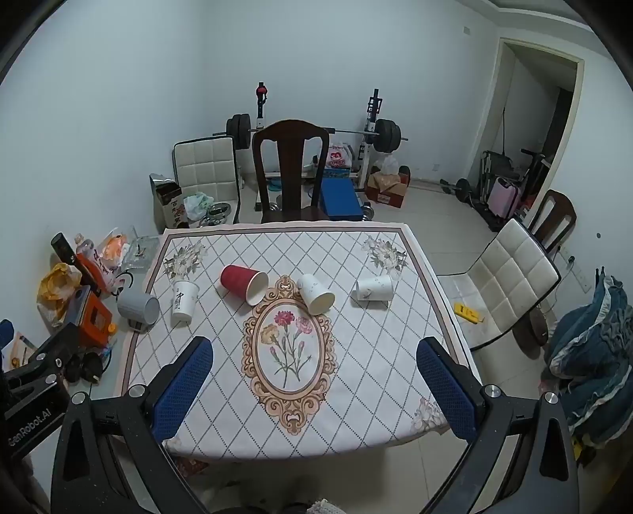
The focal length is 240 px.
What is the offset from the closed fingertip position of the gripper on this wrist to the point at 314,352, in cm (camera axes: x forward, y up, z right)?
(41.8, -15.8, -0.1)

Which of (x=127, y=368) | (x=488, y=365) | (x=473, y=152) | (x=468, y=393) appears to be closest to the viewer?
(x=468, y=393)

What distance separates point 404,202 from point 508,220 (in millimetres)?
1370

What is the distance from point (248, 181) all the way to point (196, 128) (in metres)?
0.914

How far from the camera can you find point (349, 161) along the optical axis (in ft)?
7.038

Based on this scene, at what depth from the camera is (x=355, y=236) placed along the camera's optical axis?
833mm

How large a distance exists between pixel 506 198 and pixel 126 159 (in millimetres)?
3276

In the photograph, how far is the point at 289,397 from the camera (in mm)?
468

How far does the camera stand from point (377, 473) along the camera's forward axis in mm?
834

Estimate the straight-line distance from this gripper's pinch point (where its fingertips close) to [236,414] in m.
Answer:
0.438

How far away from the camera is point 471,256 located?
1935 mm

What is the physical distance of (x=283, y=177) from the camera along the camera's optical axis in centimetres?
133.7

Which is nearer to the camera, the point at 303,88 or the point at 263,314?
the point at 263,314

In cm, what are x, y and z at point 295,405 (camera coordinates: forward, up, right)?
(45.9, -28.9, -4.1)

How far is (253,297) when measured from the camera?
61.8 centimetres

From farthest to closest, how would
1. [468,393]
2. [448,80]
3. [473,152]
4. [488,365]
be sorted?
1. [473,152]
2. [448,80]
3. [488,365]
4. [468,393]

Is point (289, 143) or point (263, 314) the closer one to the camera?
point (263, 314)

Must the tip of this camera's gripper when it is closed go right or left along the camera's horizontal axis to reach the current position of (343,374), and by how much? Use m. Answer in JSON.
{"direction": "right", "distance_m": 0.063}

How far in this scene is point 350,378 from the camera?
505 mm

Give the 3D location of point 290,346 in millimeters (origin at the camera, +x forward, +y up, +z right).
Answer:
(553, -183, -56)

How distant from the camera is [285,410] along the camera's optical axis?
44.9 cm

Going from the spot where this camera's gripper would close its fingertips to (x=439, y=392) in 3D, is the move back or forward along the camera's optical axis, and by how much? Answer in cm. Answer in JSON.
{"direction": "back", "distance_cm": 4.7}

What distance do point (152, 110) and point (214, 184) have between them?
644 mm

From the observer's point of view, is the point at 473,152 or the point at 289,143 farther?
the point at 473,152

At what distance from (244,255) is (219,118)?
1.881 meters

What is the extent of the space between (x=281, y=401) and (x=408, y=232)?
28.57 inches

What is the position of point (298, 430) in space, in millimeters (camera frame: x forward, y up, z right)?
(420, -331, -34)
